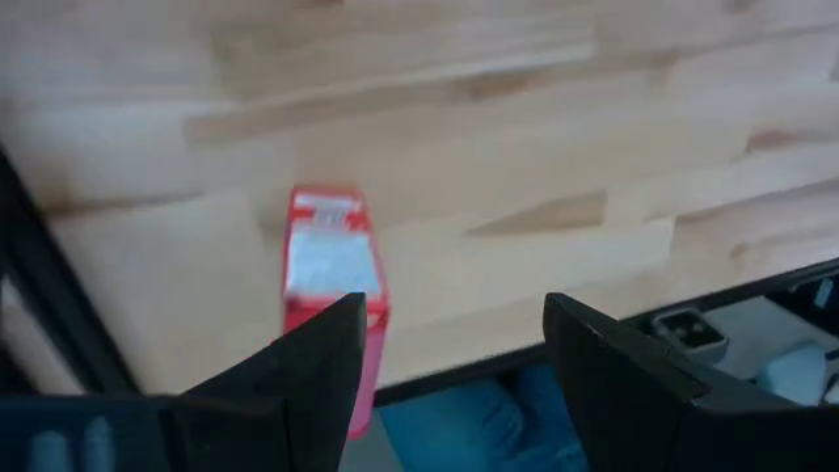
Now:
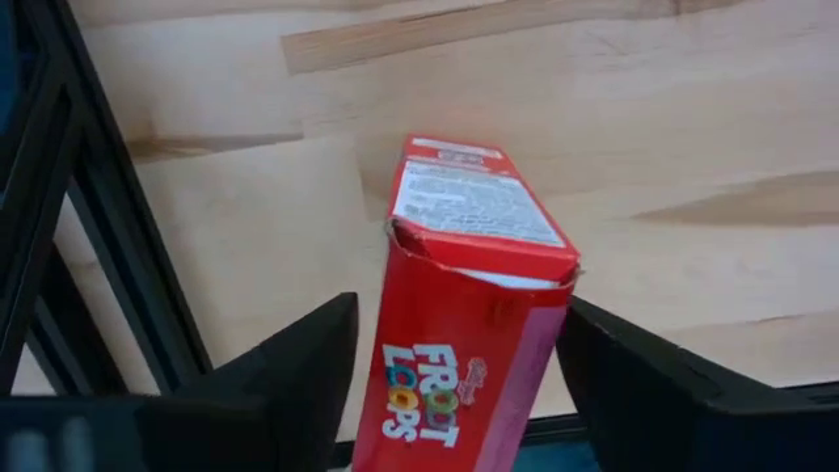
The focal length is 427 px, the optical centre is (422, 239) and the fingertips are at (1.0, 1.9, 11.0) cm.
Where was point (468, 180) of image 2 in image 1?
[333, 245]
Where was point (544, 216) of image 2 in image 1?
[376, 272]
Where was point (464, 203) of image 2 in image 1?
[330, 269]
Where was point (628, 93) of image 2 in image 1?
[452, 149]
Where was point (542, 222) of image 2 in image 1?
[374, 277]
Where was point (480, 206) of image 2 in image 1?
[340, 269]
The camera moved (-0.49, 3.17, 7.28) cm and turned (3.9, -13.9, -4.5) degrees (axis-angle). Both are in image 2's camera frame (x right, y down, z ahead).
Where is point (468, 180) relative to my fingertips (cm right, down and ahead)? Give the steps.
Same point in image 1: (333, 245)
Lens distortion: small
With the camera's turn undone = (333, 245) rotated by (-3.9, 13.9, 4.5) degrees = (436, 271)
Shift in y = 271 - 180 = 91 px
Pixels from centre = 271 - 239 = 32 px
Depth = (focal length · move down - pixels from centre · move ahead) / shift = (427 · 3.17 - 32 · 7.28) / 91 = (1353.59 - 232.96) / 91 = 1120.63 / 91 = 12.3 cm
Right of the camera = (x - centre x) · depth / focal length = (468 - 422) · 12.3 / 427 = 1.3 cm
Down from the camera = (y - centre y) · depth / focal length = (180 - 239) · 12.3 / 427 = -1.7 cm
From the fingertips = (right, down, depth) - fingertips = (1.3, -1.7, 12.3) - (1.0, 1.9, 11.0) = (0.3, -3.6, 1.3) cm
Would the fingertips close on that exact spot? no
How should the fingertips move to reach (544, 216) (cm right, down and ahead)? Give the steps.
Same point in image 1: (376, 272)
Lens distortion: small
With the camera's turn undone = (376, 272) rotated by (-3.9, 13.9, 4.5) degrees = (476, 302)
Shift in y = 302 - 216 = 86 px
Pixels from centre = 302 - 239 = 63 px
Depth = (focal length · move down - pixels from centre · move ahead) / shift = (427 · 3.17 - 63 · 7.28) / 86 = (1353.59 - 458.64) / 86 = 894.95 / 86 = 10.4 cm
Right of the camera = (x - centre x) · depth / focal length = (544 - 422) · 10.4 / 427 = 3.0 cm
Down from the camera = (y - centre y) · depth / focal length = (216 - 239) · 10.4 / 427 = -0.6 cm
From the fingertips = (right, down, depth) - fingertips = (3.0, -0.6, 10.4) - (1.0, 1.9, 11.0) = (2.0, -2.5, -0.6) cm
Would the fingertips close on that exact spot? no
